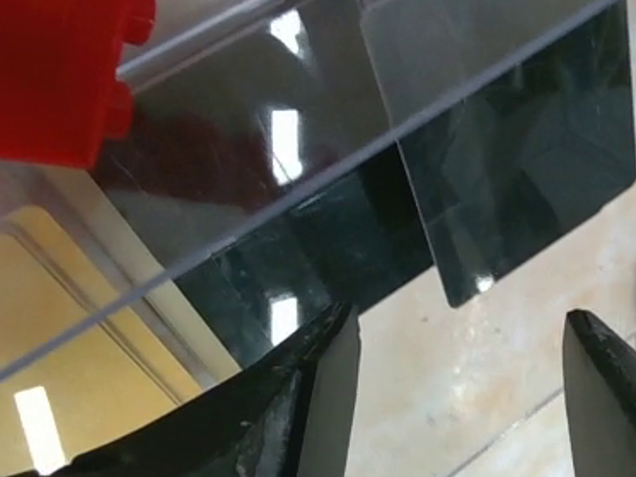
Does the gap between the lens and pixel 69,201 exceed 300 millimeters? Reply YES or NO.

NO.

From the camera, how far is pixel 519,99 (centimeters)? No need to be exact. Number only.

16

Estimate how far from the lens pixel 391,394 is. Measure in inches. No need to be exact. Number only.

10

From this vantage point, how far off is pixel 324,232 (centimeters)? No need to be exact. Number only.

18

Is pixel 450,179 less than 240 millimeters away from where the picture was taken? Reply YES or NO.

YES.

